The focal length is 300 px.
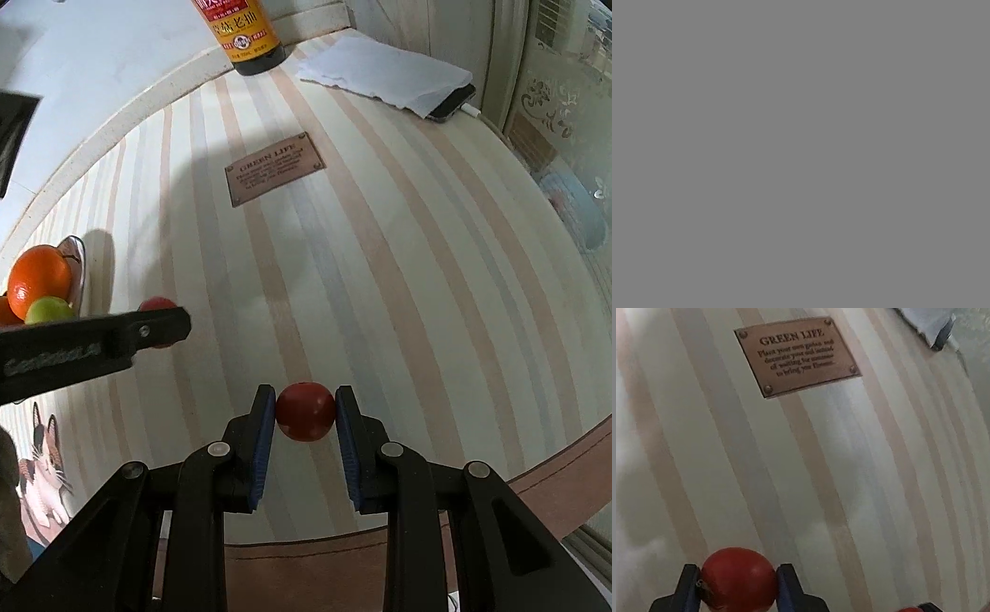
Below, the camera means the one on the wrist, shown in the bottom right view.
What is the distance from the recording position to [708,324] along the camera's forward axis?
159mm

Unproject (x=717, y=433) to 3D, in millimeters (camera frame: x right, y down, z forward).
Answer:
(-44, -14, 151)

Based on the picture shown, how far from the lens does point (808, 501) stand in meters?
0.164

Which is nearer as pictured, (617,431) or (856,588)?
(617,431)

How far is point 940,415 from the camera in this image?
0.725 ft

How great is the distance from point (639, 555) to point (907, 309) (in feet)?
0.849

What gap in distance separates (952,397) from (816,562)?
183mm

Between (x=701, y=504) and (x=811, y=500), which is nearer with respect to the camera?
(x=701, y=504)

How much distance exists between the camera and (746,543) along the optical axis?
0.147 meters

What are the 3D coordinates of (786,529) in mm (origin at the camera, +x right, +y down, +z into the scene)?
(-8, 37, 157)

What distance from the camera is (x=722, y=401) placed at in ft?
0.508

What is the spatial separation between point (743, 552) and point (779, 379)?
103 millimetres

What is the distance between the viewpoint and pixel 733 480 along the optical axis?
0.150 m

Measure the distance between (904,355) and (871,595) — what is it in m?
0.175

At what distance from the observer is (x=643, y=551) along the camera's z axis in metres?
0.126

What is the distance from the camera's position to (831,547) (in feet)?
0.543

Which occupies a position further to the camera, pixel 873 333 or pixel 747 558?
pixel 873 333

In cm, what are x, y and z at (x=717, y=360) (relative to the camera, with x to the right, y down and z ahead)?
(-4.6, -5.8, 15.7)

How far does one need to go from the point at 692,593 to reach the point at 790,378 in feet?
0.425

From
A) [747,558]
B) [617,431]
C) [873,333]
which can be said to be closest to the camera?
[747,558]

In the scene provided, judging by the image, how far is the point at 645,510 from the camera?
0.130 m

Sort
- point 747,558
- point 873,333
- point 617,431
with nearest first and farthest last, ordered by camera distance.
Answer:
point 747,558
point 617,431
point 873,333

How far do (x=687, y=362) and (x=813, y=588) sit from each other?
146 millimetres
